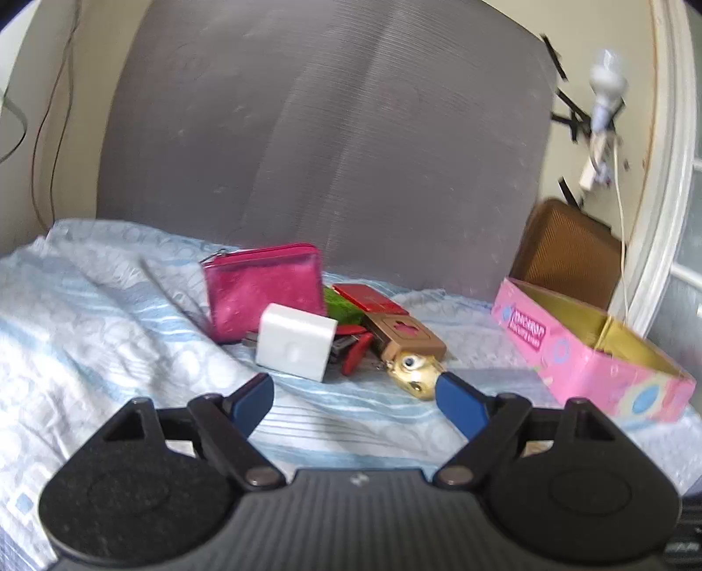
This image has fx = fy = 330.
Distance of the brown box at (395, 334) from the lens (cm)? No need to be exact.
29 cm
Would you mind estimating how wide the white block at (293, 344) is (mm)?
51 mm
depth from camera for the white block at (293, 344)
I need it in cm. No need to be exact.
22 cm
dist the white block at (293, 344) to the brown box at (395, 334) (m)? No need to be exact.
0.11 m
